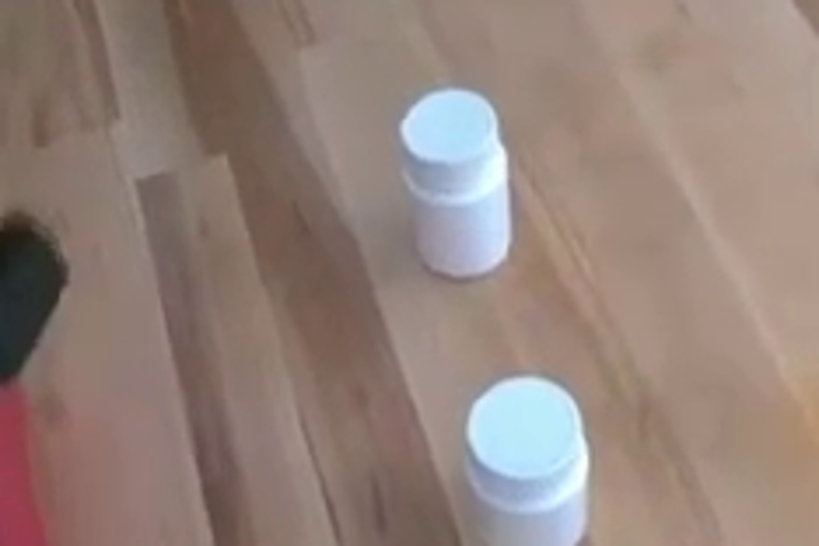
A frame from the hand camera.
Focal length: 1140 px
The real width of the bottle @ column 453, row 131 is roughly four centimetres.
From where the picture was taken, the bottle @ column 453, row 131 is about forty-two centimetres away.
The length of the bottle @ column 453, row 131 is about eight centimetres.
